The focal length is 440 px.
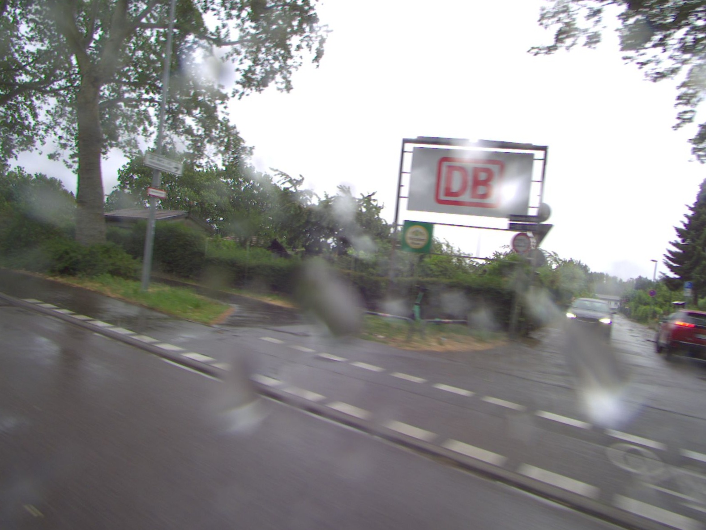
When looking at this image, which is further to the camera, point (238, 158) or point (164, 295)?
point (238, 158)

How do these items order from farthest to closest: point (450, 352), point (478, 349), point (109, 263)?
point (109, 263), point (478, 349), point (450, 352)

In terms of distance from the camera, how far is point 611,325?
1738 cm

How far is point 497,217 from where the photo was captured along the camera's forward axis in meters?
12.3

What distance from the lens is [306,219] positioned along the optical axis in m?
27.8

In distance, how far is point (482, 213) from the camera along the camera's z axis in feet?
46.0

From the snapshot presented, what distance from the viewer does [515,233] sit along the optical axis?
12204 millimetres

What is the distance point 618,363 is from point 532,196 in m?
5.82

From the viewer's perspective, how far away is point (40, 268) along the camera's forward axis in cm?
1483

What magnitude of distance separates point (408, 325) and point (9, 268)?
13.5 metres

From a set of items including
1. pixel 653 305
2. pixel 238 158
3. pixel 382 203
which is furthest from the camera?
pixel 653 305

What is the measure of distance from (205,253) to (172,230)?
227cm

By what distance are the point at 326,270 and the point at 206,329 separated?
331 inches

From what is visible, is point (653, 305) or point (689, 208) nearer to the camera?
point (689, 208)

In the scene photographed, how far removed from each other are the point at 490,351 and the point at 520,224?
4631mm

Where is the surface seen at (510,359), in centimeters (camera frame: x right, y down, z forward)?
(303, 174, 833)

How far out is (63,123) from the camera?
2565 cm

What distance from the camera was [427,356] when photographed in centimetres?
764

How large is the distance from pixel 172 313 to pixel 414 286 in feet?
24.0

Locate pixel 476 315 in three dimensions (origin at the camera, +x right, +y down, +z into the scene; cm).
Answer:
(374, 147, 1317)

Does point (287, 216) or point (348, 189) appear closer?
point (287, 216)

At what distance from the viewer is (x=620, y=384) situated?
7.02 metres

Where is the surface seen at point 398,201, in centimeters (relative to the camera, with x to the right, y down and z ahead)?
(149, -200, 1449)
